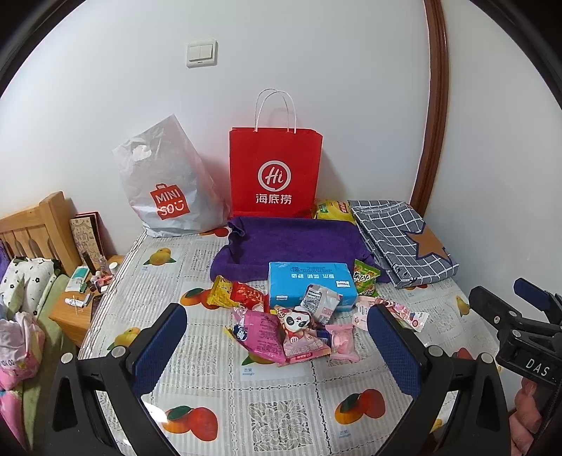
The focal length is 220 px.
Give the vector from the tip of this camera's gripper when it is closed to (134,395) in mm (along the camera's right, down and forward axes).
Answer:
(-44, 12, -88)

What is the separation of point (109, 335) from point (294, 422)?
1.151ft

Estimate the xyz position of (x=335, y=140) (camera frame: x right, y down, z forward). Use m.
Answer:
(0.182, -0.326, 0.607)

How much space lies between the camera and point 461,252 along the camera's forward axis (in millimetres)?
528

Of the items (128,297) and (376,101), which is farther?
(376,101)

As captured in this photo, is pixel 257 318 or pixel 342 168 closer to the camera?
pixel 257 318

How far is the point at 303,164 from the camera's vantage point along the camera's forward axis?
518 millimetres

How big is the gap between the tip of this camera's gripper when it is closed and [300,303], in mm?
238

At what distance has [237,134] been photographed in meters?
0.462

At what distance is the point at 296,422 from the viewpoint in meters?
0.218

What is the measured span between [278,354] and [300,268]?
6.57 inches

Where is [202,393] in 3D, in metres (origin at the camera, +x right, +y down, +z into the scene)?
(-0.108, 0.215, 0.243)

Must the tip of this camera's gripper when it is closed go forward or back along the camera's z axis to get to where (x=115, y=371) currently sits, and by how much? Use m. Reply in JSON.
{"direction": "back", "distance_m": 0.081}

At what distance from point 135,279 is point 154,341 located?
43.9 centimetres

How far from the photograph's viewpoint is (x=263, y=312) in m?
0.320

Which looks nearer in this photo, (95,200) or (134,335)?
(134,335)

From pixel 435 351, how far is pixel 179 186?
1.752ft

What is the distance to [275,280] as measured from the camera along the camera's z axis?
1.212 ft

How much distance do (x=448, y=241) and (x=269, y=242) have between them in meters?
0.631

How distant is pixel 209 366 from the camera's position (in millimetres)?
279

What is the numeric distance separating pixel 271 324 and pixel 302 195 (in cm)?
37.5

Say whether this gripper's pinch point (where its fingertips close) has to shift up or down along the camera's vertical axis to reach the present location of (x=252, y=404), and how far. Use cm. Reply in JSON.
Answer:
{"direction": "down", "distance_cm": 19.0}

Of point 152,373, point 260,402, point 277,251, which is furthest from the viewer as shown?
point 277,251

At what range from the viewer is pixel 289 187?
55.5 centimetres

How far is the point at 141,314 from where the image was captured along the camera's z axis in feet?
1.119

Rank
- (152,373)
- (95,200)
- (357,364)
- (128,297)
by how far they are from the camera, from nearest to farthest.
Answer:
(152,373) < (357,364) < (128,297) < (95,200)

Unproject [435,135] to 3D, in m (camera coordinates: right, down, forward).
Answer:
(0.580, -0.398, 0.559)
